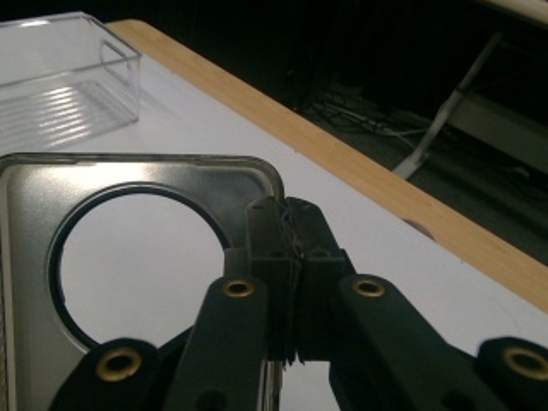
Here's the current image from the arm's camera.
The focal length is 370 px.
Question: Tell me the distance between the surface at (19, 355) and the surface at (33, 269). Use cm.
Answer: About 2.0 cm

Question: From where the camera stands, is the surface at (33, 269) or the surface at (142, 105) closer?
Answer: The surface at (33, 269)

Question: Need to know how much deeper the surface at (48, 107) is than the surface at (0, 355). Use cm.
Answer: About 27.6 cm

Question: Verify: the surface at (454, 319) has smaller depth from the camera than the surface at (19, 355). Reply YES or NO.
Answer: NO

